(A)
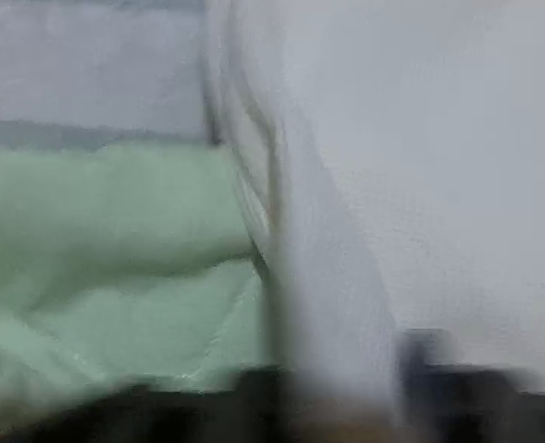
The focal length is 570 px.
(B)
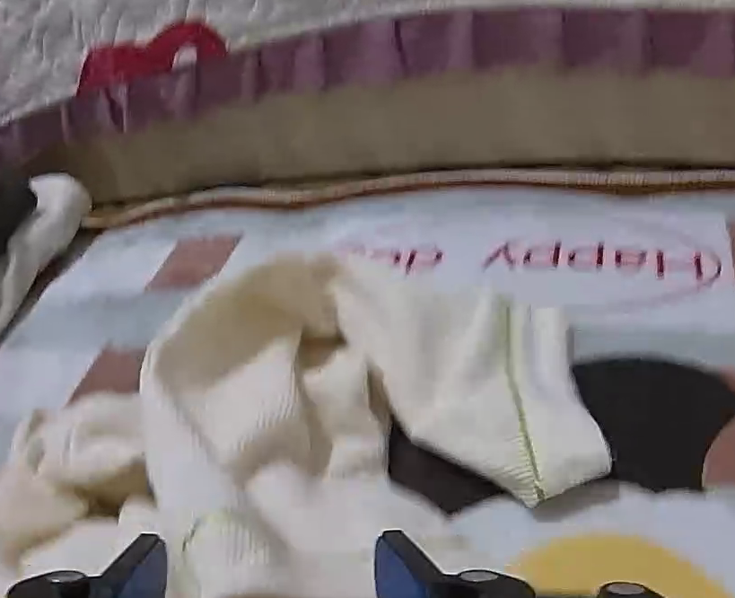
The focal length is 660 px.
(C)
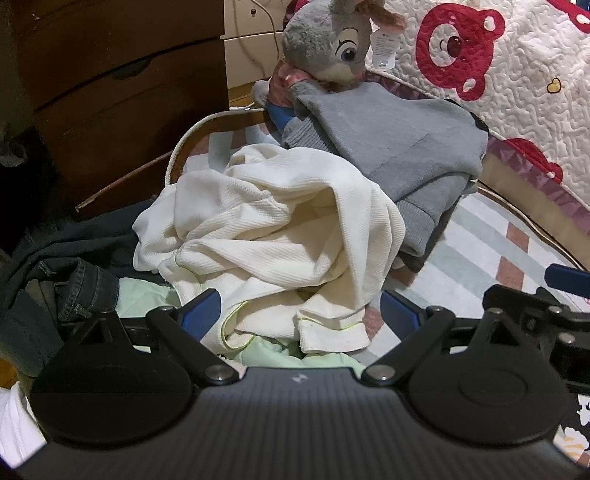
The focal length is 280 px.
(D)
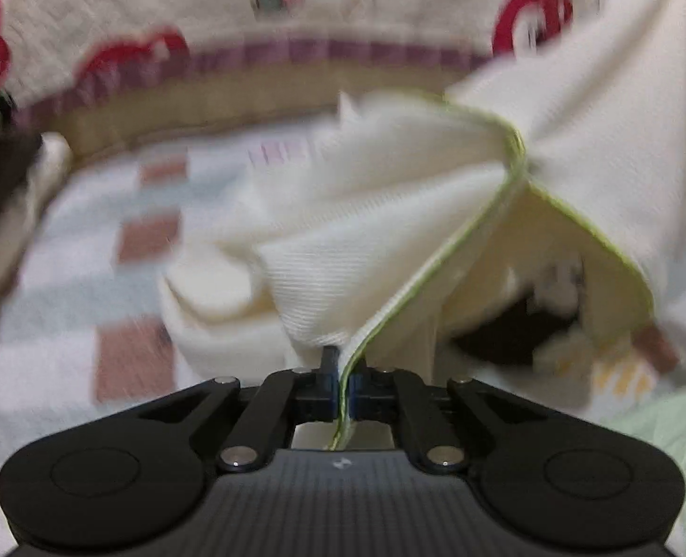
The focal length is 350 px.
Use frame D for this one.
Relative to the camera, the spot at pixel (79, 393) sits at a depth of 0.219 m.
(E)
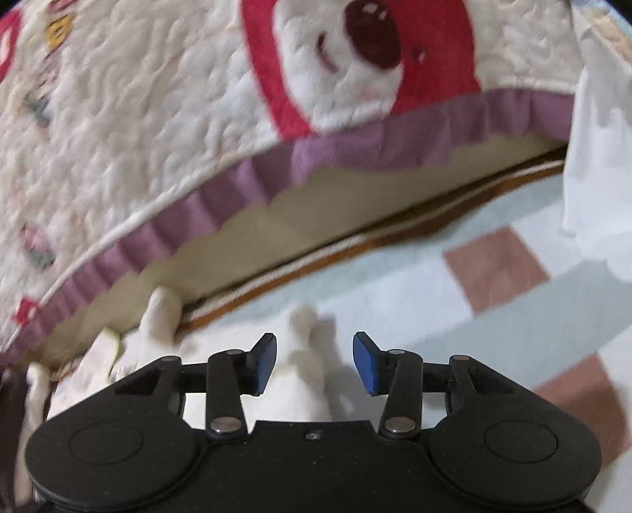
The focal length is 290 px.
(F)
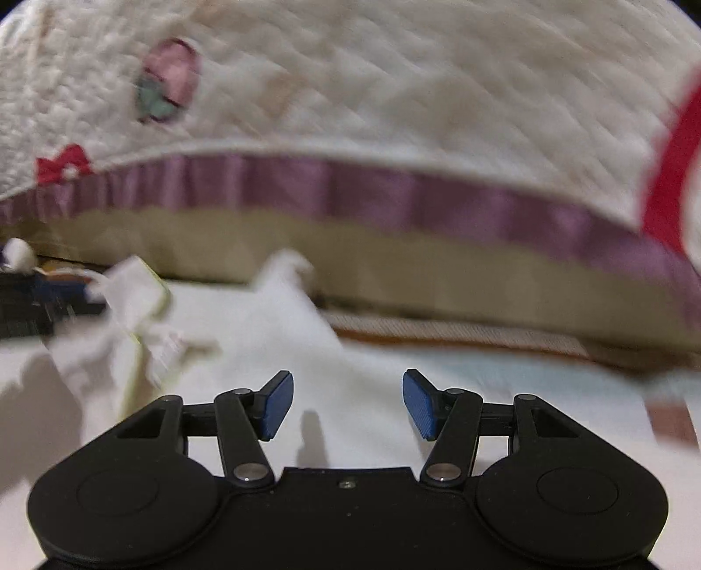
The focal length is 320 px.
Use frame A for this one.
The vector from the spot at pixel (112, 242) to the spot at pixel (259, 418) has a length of 0.084 m.
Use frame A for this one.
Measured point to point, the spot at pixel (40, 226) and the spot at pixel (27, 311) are 0.026 m apart.
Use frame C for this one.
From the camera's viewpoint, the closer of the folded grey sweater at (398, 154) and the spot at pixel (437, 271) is the folded grey sweater at (398, 154).
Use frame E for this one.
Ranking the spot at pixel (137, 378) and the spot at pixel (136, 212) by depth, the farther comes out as the spot at pixel (136, 212).
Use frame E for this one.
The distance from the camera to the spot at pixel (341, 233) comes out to 0.287 m.
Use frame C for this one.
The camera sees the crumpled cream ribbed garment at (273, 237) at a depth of 0.343 m.
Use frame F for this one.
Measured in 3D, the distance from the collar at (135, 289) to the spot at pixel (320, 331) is 0.177 m.
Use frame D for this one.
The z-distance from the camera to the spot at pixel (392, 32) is 0.436 m.
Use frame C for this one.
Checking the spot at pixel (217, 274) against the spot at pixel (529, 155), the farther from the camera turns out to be the spot at pixel (529, 155).
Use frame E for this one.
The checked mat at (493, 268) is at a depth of 0.197 m.
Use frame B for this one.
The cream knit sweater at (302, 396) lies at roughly 0.321 m from the camera.
